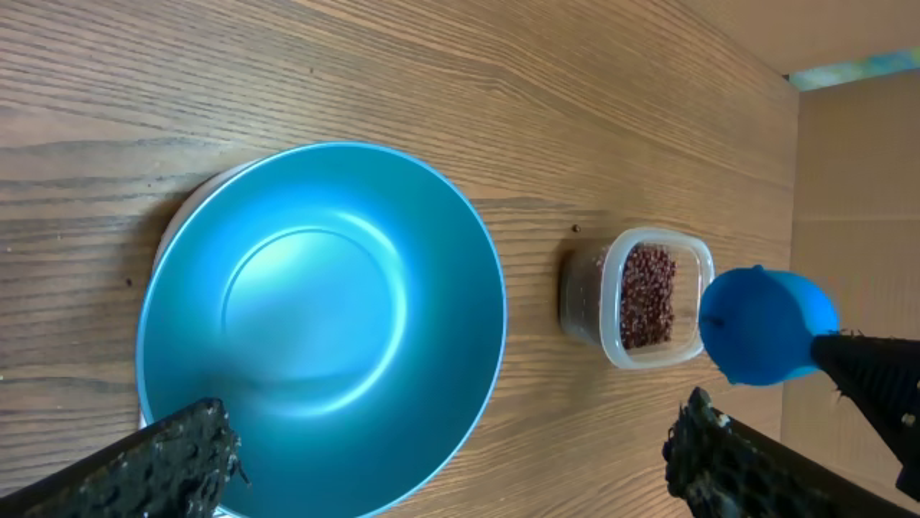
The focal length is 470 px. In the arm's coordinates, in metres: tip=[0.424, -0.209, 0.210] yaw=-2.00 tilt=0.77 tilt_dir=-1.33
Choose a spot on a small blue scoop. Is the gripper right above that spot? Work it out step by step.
Small blue scoop: at (768, 311)
Where the gripper would land: (245, 320)
Offset right in the image ≈ 0.313 m
Offset up in the image ≈ -0.003 m
Image right, in the arm's axes = (cos(yaw), sin(yaw)) = (cos(-2.00), sin(-2.00)) = (-0.416, -0.909)
Image up, in the arm's axes = (-sin(yaw), cos(yaw)) = (0.909, -0.416)
Move = offset right × image right + offset up × image up = 0.313 × (-0.416, -0.909) + (-0.003) × (0.909, -0.416) = (-0.133, -0.283) m
New position = tip + move = (0.424, -0.209) + (-0.133, -0.283) = (0.291, -0.492) m
Length of the move = √((-0.133)² + (-0.283)²) = 0.313 m
Lined up (within 0.02 m)? 0.313 ≥ 0.02, so no
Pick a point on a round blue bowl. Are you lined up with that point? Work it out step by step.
Round blue bowl: at (324, 317)
Where the gripper would land: (245, 320)
Offset right in the image ≈ 0.041 m
Offset up in the image ≈ -0.001 m
Image right, in the arm's axes = (cos(yaw), sin(yaw)) = (cos(-2.00), sin(-2.00)) = (-0.416, -0.909)
Image up, in the arm's axes = (-sin(yaw), cos(yaw)) = (0.909, -0.416)
Move = offset right × image right + offset up × image up = 0.041 × (-0.416, -0.909) + (-0.001) × (0.909, -0.416) = (-0.018, -0.037) m
New position = tip + move = (0.424, -0.209) + (-0.018, -0.037) = (0.406, -0.246) m
Length of the move = √((-0.018)² + (-0.037)²) = 0.041 m
Lined up (within 0.02 m)? 0.041 ≥ 0.02, so no
